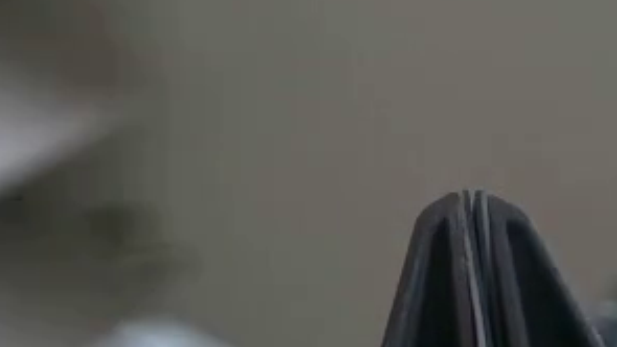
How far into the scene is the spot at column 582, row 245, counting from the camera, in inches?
17.5 inches
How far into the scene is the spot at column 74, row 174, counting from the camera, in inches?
27.1 inches
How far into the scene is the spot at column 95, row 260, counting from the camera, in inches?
29.7 inches
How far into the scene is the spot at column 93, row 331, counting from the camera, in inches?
28.9 inches
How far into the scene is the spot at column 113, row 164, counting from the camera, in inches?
25.2 inches
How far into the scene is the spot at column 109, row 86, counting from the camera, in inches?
23.1 inches
